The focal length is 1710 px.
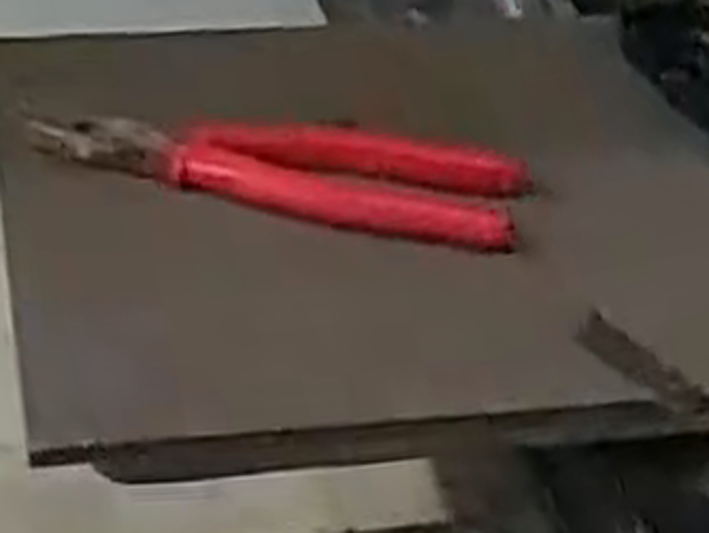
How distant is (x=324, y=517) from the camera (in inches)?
26.44

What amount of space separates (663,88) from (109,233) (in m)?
0.233

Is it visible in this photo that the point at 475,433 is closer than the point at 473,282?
Yes

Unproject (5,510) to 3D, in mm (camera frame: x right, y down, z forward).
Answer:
(-136, 95, 667)

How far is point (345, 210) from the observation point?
2.044 ft

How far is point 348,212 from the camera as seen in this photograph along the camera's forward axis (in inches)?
24.55

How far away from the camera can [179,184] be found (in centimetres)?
63.0

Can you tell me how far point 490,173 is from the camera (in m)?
0.621

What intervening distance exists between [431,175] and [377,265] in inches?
1.49

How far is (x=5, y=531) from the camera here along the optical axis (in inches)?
25.94

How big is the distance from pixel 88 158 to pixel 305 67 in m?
0.151

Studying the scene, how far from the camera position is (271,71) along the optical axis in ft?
2.504

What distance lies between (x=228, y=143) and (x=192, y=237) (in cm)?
3.7

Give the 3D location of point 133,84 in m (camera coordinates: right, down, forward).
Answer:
(-0.097, -0.079, 0.741)

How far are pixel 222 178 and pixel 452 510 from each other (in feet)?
0.528

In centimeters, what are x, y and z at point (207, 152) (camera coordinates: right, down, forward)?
(-5.4, -4.2, 62.5)

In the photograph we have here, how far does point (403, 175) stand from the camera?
62.5cm

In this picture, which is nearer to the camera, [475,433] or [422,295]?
[475,433]

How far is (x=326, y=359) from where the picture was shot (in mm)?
629

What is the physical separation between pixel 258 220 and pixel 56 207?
0.075m
